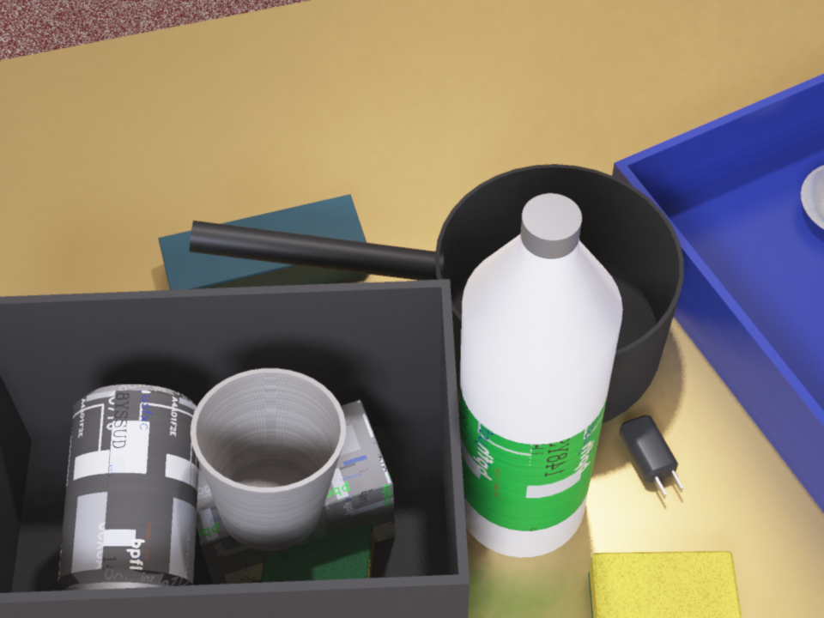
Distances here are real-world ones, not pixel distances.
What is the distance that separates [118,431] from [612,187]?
0.398 metres

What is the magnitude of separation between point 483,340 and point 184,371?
0.837 feet

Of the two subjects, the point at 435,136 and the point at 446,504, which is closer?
the point at 446,504

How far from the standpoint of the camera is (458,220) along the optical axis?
100.2 centimetres

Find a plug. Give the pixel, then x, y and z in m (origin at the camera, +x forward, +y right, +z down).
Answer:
[650,451], at (0.966, 0.163, 0.098)

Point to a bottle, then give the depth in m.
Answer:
(535,381), 0.758 m

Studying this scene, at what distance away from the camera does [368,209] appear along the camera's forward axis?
3.647ft

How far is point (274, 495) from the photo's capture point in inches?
30.92

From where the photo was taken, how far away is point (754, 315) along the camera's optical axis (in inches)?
41.18

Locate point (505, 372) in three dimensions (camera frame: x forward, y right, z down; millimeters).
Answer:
(760, 50, 34)

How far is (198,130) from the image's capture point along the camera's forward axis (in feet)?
3.810

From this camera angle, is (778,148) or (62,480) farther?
(778,148)

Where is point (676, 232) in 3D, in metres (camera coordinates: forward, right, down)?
(1.001, 0.188, -0.055)

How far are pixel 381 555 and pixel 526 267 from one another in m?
0.295

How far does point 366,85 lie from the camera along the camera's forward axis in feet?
3.897

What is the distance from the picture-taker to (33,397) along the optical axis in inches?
37.32

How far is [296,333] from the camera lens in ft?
2.939

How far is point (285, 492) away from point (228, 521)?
6.7 cm

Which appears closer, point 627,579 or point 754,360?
point 627,579
